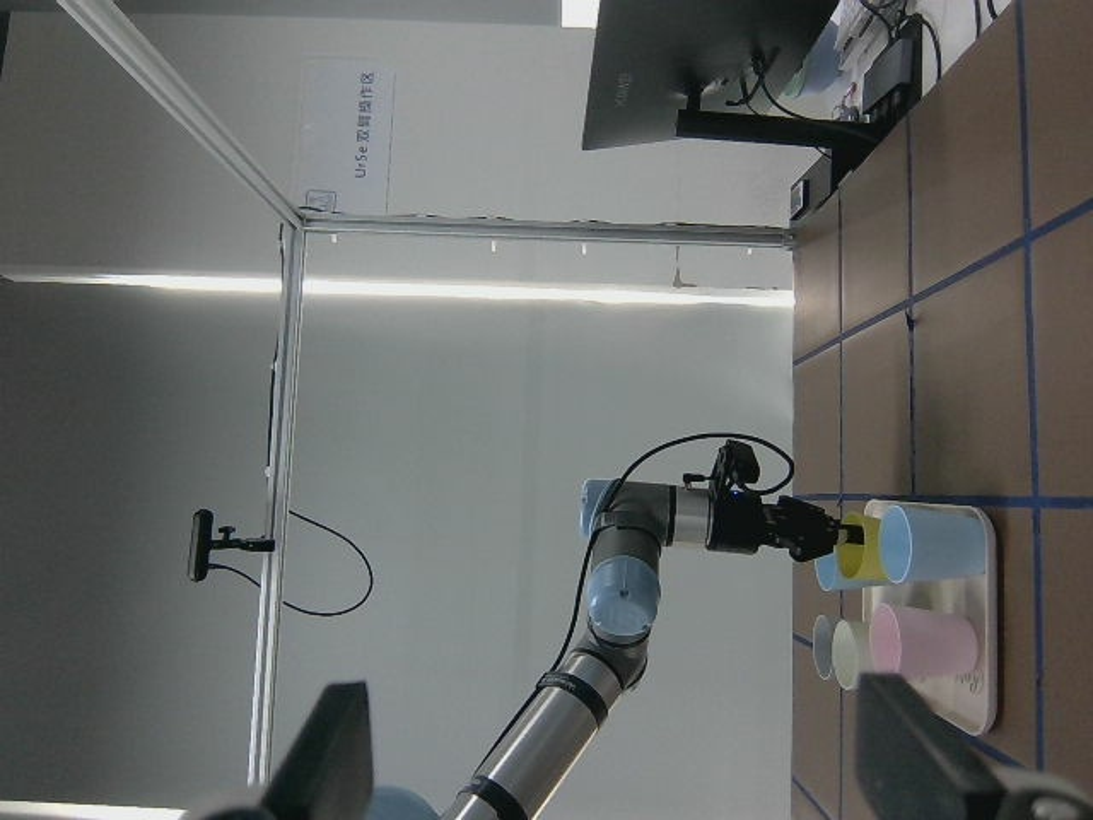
(1) What does the cup @ [916, 641] measure across? Use cm. Number only.
Solution: 6.5
(2) At what distance from the camera does the cup @ [916, 641] appear? Use cm. Number only.
Solution: 76.8
